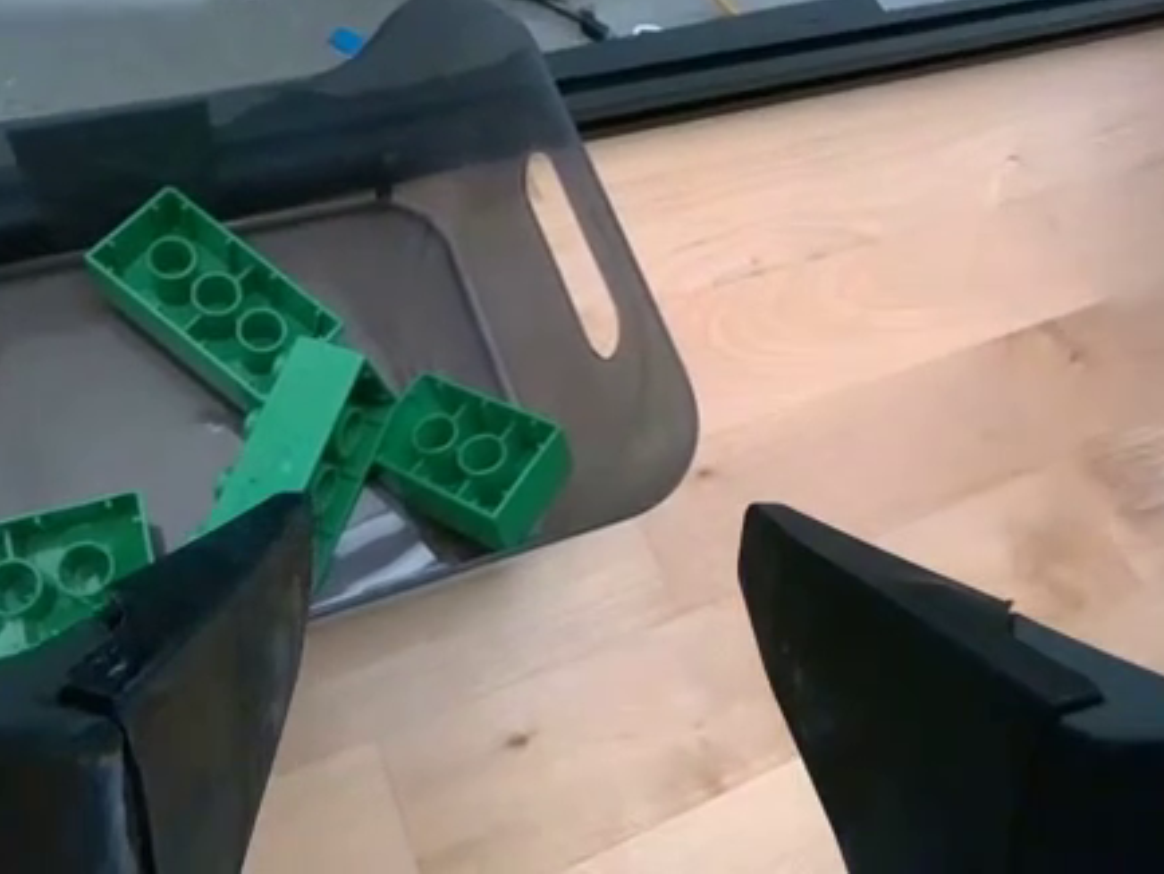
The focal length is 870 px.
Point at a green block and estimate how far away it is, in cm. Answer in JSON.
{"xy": [183, 274], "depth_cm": 23.3}
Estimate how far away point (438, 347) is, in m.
0.270
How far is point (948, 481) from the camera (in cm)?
28.6
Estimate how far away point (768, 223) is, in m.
0.312
